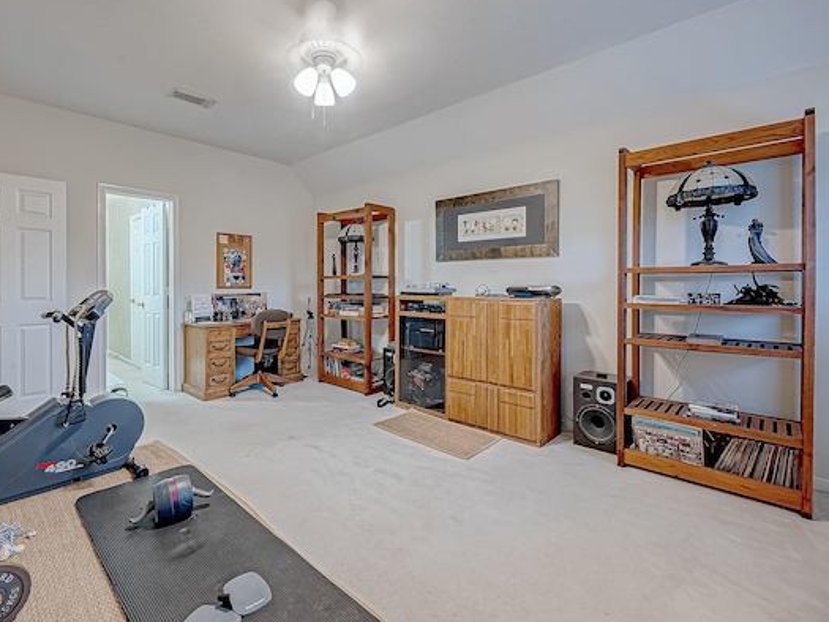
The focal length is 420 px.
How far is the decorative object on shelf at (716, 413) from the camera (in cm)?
248.8
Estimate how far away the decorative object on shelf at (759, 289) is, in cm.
243.6
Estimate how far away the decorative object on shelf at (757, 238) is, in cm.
240.4
